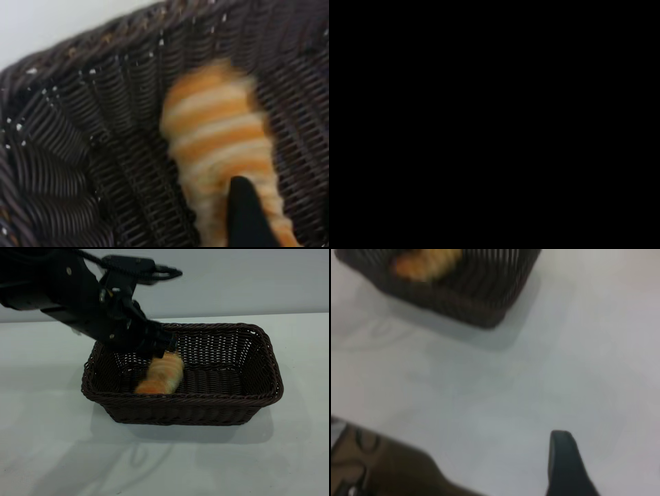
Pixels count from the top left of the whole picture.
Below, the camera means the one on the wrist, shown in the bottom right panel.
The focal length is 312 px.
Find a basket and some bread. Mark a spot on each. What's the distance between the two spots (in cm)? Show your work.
Basket: pixel (485, 306), depth ≈ 42.9 cm
Bread: pixel (426, 261), depth ≈ 52.2 cm
Difference across the image ≈ 13.7 cm
Depth difference = 52.2 − 42.9 = 9.3 cm
Straight-line distance = √(difference across the image² + depth difference²) = √(13.7² + 9.3²) = 16.6 cm
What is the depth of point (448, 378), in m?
0.49
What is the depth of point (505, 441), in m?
0.44
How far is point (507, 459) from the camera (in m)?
0.43
